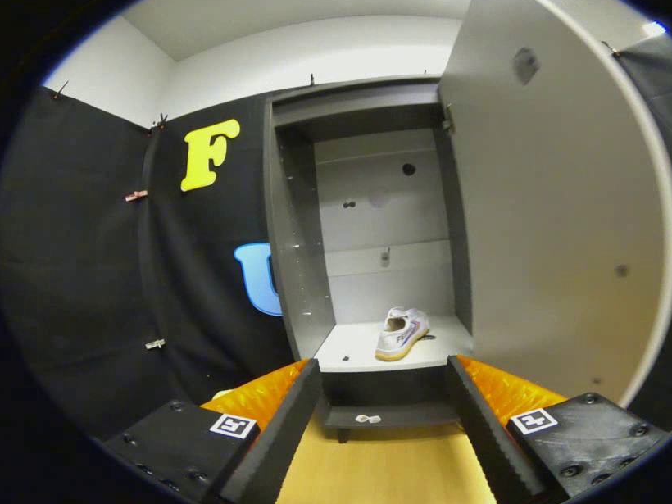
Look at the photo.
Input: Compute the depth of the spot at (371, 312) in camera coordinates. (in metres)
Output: Close to 0.756 m.
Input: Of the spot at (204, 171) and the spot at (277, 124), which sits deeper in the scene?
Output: The spot at (204, 171).
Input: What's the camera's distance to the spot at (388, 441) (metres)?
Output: Around 0.499 m.
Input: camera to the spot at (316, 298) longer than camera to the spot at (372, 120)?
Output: yes
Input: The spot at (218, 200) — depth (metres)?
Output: 0.878 m or so.
